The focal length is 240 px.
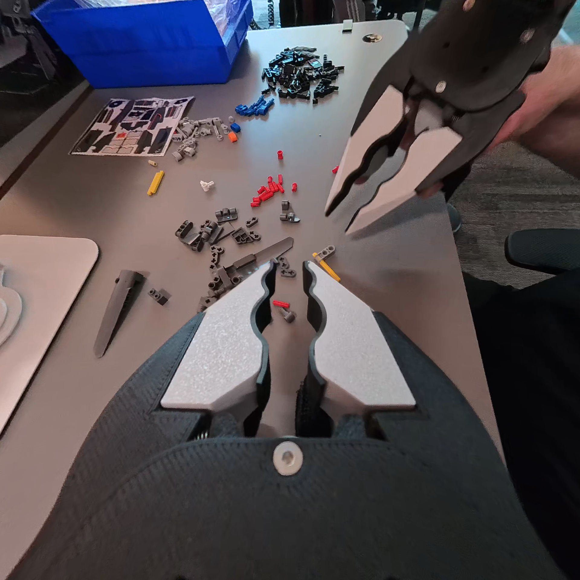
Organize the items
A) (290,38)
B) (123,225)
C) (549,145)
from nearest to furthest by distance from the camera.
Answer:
(549,145) < (123,225) < (290,38)

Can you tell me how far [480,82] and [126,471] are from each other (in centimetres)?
24.8

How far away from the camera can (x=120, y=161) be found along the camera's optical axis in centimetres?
35.4

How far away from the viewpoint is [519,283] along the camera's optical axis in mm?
1002

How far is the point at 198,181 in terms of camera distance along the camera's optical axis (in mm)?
320

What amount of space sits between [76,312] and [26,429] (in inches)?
4.05

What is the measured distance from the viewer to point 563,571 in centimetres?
21.0

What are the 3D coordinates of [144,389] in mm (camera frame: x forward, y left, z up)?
(67, 40, -27)

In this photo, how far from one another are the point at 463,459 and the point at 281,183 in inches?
11.97

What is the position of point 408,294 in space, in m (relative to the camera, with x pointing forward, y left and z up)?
(0.226, -0.110, -0.004)

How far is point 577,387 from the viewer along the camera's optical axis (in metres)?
0.188

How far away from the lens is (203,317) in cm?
9.2

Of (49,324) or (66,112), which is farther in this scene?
(66,112)

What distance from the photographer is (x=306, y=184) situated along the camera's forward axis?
0.302m

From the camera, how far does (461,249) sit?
1.099 meters

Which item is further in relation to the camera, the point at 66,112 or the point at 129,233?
the point at 66,112

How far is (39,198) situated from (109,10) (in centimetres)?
29.1
